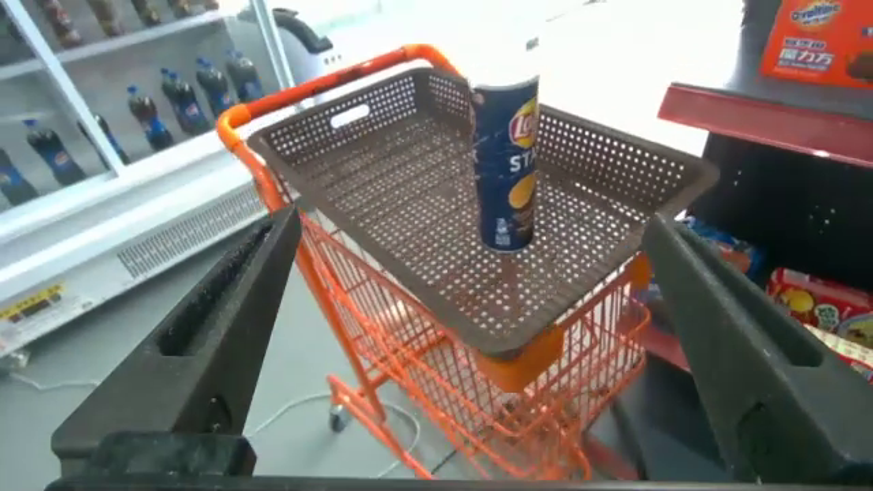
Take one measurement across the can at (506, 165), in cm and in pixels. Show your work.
Physical size ~ 5.9 cm
Opposite edges: (475, 165), (534, 165)
Size in pixels = 534 - 475 = 59 px
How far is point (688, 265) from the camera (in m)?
0.103
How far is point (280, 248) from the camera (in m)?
0.113
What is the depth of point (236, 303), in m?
0.089
